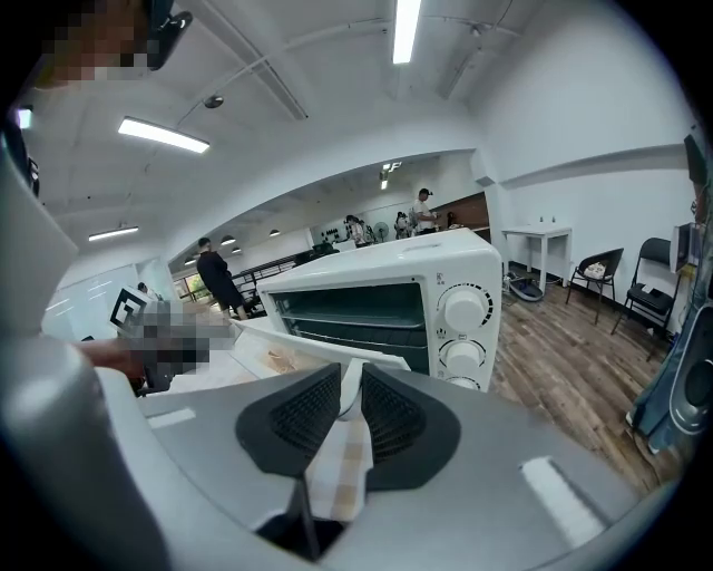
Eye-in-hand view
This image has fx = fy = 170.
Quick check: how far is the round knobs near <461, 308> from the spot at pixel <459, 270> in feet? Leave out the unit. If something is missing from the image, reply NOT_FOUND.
0.1
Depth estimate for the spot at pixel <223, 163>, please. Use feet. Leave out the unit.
8.1
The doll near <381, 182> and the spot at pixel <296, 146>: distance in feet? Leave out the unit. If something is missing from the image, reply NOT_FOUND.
NOT_FOUND
